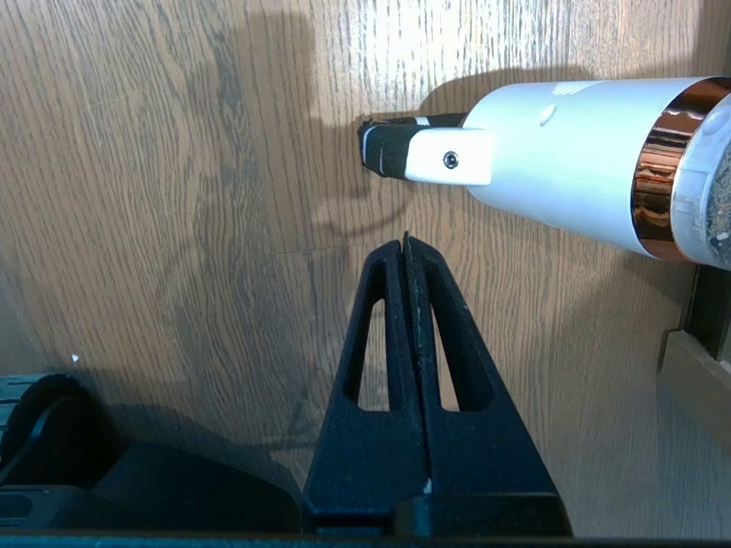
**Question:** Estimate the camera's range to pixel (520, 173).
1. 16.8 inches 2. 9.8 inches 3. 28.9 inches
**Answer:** 2. 9.8 inches

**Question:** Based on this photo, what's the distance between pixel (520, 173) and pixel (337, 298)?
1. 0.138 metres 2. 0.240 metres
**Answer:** 2. 0.240 metres

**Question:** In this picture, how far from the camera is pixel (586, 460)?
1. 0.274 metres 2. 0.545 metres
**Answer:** 2. 0.545 metres

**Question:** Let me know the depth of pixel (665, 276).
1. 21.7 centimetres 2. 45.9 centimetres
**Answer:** 2. 45.9 centimetres

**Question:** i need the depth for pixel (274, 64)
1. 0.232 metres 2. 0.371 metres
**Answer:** 2. 0.371 metres

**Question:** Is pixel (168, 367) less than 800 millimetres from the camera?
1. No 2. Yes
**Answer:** 2. Yes

